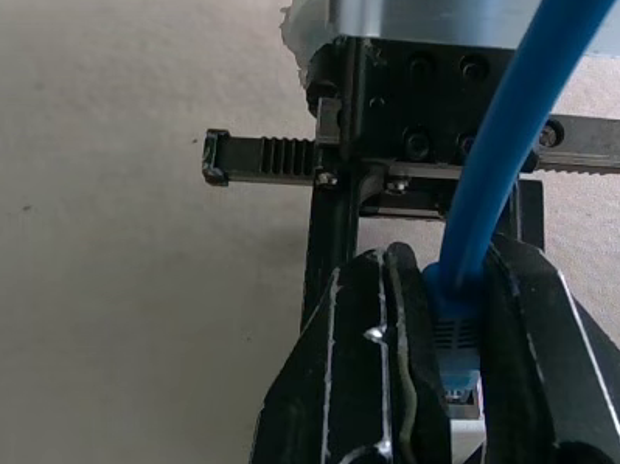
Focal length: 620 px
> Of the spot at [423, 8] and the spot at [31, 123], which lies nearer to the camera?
The spot at [423, 8].
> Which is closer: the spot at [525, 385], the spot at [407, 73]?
The spot at [525, 385].
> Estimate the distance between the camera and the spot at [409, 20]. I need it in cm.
7.6 cm.
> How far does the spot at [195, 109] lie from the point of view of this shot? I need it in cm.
20.9 cm.
